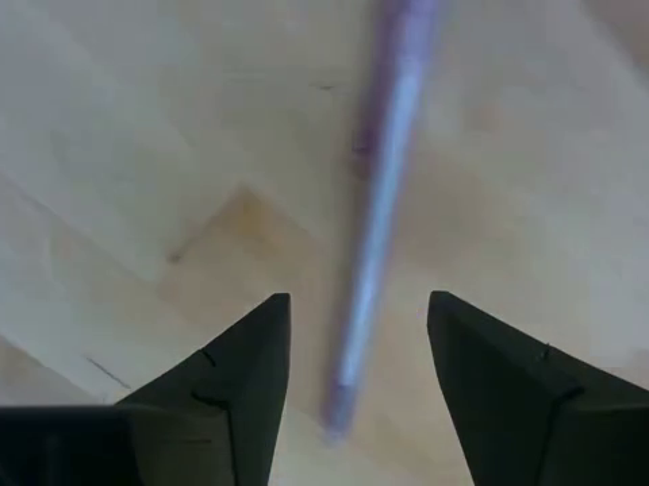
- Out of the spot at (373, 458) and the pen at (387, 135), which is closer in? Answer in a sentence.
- Of the spot at (373, 458) and the pen at (387, 135), the lower depth value goes to the pen at (387, 135).
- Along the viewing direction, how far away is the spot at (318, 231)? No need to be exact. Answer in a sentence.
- The distance from the camera to the spot at (318, 231) is 117 millimetres.
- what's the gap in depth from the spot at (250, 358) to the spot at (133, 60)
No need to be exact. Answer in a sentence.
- Along the depth axis, the spot at (133, 60) lies beyond the spot at (250, 358) by 31 millimetres.
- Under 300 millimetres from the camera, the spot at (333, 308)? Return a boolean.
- True
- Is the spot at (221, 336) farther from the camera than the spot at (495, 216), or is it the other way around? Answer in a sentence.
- Between the spot at (221, 336) and the spot at (495, 216), the more distant from the lens is the spot at (495, 216).
